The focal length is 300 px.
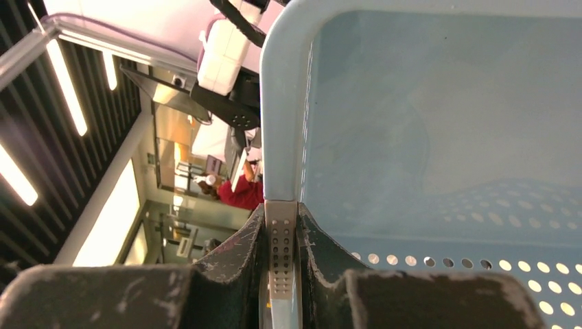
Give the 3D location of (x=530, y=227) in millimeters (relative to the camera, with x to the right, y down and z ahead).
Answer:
(185, 47, 227)

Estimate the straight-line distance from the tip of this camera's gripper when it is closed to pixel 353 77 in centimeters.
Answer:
7.7

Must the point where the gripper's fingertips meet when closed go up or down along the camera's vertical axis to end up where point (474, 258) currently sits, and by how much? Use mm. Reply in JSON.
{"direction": "down", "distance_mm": 49}

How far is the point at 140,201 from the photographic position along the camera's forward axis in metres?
5.064

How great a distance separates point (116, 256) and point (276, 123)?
5680 millimetres

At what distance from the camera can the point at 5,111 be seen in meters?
2.258

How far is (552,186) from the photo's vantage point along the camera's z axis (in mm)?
204

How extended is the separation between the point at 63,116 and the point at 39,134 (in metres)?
0.326

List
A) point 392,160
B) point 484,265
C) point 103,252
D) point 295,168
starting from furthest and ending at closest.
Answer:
point 103,252 > point 484,265 > point 392,160 > point 295,168

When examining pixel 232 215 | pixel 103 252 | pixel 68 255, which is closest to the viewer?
pixel 68 255

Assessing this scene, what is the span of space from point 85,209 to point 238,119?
4322 mm

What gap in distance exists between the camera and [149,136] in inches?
188.78

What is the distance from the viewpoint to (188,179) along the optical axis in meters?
5.005

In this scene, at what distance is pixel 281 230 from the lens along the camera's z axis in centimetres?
11.6

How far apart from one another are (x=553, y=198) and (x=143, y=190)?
5.489 metres

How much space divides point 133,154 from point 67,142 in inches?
54.73

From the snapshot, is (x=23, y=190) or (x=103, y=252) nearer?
(x=23, y=190)

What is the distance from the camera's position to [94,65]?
3172 mm

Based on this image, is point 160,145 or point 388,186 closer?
point 388,186

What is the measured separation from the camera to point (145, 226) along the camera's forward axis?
511.1 cm

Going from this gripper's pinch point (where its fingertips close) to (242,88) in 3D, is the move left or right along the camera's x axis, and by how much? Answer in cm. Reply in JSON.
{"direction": "left", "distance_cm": 7.8}

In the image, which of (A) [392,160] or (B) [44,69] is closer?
(A) [392,160]

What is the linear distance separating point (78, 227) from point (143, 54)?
153.31 inches

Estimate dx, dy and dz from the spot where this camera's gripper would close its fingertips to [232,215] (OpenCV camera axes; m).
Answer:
(-1.081, 0.880, 5.306)

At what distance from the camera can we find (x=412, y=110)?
0.550ft

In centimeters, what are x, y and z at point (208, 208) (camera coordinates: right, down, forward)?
(-148.3, 75.9, 534.0)

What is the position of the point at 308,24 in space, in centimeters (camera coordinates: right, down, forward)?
(0.5, -3.8, 7.8)
